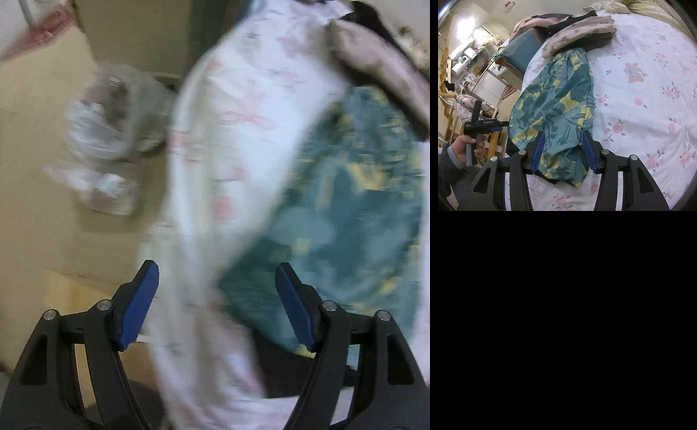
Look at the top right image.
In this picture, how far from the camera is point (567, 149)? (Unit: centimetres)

Maybe 16 cm.

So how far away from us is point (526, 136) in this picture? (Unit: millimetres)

The depth is 238 mm.

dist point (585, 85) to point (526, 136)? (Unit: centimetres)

approx 20 cm

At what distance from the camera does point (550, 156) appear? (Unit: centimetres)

About 16 cm.

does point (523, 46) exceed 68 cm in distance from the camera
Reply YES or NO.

NO

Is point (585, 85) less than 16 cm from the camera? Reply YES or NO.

NO

